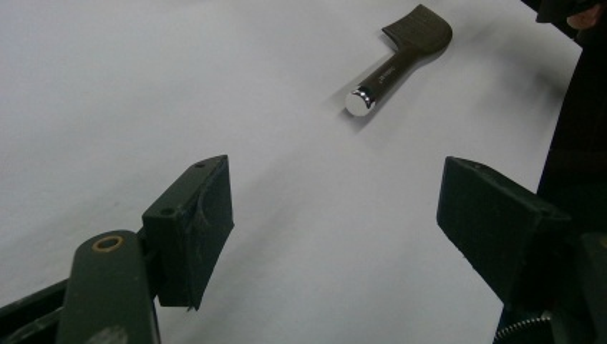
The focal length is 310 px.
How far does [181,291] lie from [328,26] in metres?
0.253

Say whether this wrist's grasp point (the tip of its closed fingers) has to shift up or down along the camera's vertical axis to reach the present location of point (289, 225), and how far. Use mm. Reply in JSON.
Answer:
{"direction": "down", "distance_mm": 26}

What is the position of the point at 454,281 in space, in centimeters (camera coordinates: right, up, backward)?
(8.9, -6.5, -18.3)

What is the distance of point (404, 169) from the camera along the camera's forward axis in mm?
214

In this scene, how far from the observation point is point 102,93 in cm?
16.4

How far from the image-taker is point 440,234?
19.6cm

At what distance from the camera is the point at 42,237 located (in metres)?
0.124

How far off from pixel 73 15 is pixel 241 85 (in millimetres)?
105

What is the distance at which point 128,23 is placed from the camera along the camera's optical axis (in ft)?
0.635

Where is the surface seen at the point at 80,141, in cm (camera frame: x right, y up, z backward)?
(-10.7, 1.5, -14.8)

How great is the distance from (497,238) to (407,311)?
10.5 cm

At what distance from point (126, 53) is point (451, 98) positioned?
0.256 m

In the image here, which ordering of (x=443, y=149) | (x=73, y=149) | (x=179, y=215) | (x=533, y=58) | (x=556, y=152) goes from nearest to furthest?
1. (x=179, y=215)
2. (x=73, y=149)
3. (x=443, y=149)
4. (x=556, y=152)
5. (x=533, y=58)

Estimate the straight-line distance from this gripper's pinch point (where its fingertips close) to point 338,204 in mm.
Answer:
72

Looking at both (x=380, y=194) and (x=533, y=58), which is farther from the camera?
(x=533, y=58)

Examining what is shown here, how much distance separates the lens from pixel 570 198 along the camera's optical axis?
11.26 inches

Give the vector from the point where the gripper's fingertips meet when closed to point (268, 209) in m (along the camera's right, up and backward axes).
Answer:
(-0.028, -0.018, -0.052)

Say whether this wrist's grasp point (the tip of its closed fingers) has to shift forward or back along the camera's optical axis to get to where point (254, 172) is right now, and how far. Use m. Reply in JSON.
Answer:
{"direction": "forward", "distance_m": 0.060}

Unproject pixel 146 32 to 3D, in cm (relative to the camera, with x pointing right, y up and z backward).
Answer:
(-9.9, 8.9, -19.5)

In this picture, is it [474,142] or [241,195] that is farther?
[474,142]

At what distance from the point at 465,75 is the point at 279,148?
0.745 feet

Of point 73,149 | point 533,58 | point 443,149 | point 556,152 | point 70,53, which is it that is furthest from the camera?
point 533,58

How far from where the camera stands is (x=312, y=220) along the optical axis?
170mm

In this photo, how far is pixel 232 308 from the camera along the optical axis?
0.443 feet

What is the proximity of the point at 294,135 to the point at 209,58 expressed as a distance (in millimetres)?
76

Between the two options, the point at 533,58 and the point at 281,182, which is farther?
the point at 533,58

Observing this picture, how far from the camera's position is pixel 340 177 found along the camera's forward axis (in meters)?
0.191
